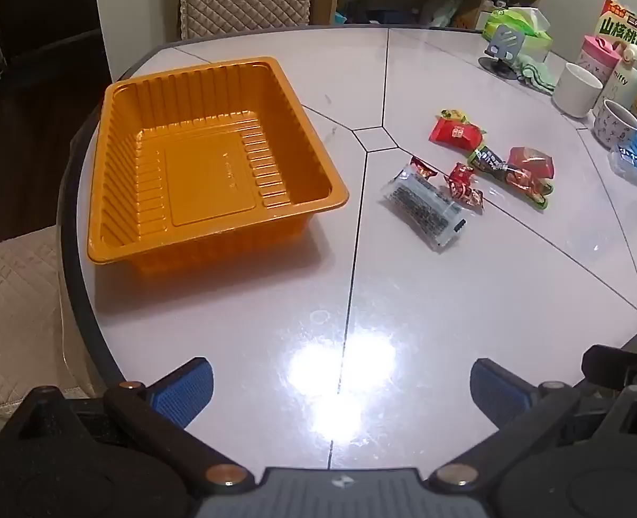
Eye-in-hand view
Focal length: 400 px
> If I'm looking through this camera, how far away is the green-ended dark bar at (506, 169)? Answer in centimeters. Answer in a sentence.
The green-ended dark bar at (506, 169) is at a depth of 44.1 centimeters.
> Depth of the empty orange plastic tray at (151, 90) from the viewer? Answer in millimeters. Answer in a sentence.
Along the camera's viewing axis, the empty orange plastic tray at (151, 90) is 423 millimeters out.
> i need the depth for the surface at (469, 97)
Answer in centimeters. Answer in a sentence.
The surface at (469, 97) has a depth from the camera of 58.2 centimeters.
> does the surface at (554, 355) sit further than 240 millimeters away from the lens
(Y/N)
Y
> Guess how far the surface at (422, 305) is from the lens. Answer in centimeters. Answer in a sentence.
Seen from the camera, the surface at (422, 305) lies at a depth of 34.8 centimeters.
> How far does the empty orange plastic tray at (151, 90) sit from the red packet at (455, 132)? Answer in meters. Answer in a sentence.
In the real scene, the red packet at (455, 132) and the empty orange plastic tray at (151, 90) are separated by 0.390 meters, point to point.
